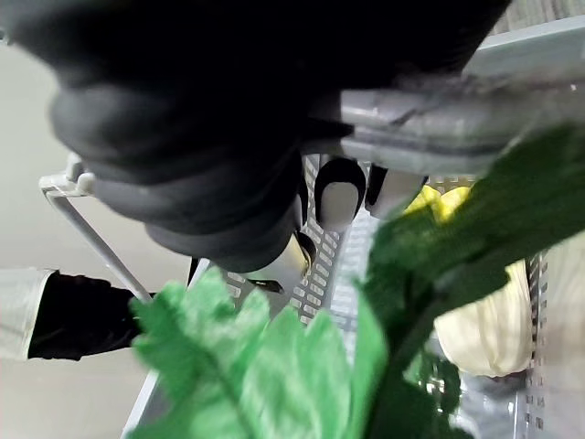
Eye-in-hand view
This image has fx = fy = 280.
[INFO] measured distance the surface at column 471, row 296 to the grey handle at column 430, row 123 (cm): 7.4
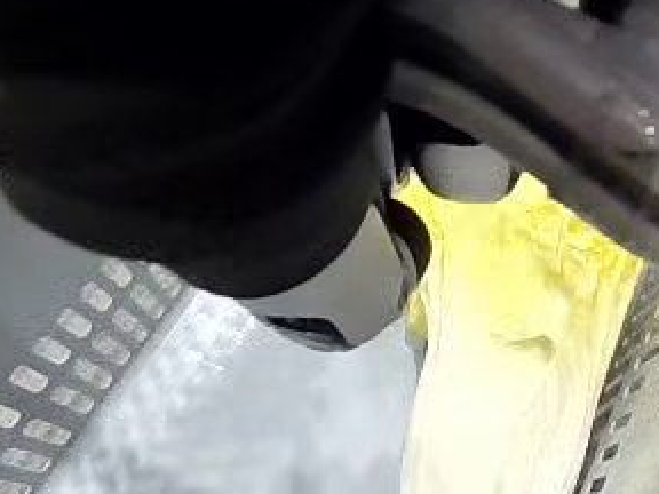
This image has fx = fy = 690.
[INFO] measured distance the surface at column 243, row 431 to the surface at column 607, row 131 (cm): 31.2
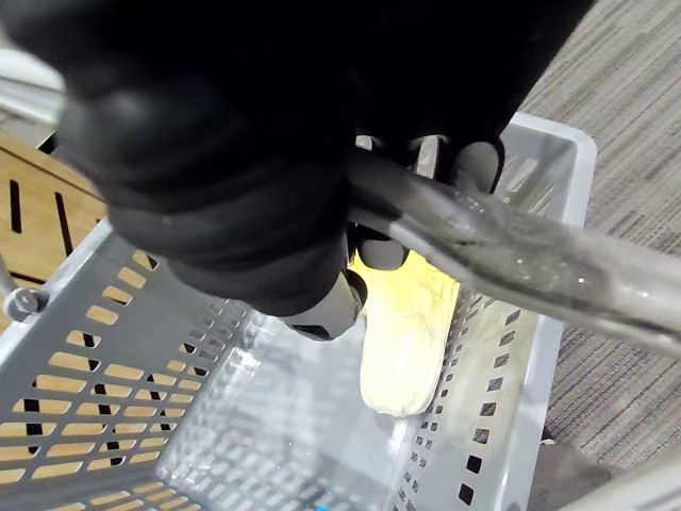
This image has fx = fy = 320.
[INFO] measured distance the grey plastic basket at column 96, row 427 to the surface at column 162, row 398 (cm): 6.1
